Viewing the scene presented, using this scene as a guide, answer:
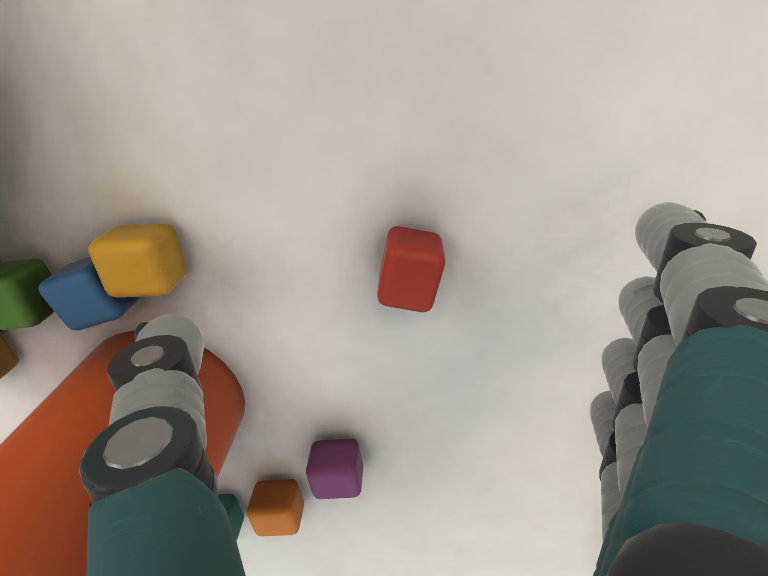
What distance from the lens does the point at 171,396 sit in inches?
4.26

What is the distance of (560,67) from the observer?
14.4 cm

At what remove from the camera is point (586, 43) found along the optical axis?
0.14m

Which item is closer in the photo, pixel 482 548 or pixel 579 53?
pixel 579 53

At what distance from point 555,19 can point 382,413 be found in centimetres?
18.1

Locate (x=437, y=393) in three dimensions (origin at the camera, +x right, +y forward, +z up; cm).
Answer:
(2.6, 21.7, -5.2)

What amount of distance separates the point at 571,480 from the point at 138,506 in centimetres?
23.4

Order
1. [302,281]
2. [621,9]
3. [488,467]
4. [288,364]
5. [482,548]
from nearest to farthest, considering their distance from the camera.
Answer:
[621,9] → [302,281] → [288,364] → [488,467] → [482,548]

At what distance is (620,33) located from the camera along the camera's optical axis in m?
0.14

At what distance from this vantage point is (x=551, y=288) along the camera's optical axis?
186mm

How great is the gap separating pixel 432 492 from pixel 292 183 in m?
0.19

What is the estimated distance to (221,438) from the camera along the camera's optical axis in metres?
0.20

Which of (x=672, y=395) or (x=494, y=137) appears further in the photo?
(x=494, y=137)

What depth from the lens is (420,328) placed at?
0.20 m

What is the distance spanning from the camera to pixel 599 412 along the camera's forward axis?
0.15 metres

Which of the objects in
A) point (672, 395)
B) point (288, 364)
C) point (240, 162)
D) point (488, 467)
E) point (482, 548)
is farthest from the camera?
point (482, 548)

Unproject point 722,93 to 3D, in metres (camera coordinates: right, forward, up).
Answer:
(0.113, 0.146, 0.065)

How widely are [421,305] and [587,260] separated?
72 millimetres

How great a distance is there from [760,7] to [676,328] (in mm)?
122

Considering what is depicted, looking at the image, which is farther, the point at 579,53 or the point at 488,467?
the point at 488,467

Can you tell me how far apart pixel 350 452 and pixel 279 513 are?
5.5 cm

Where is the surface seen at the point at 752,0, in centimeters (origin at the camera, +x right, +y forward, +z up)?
(11.2, 13.4, 8.8)

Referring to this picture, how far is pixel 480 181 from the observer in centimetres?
16.4
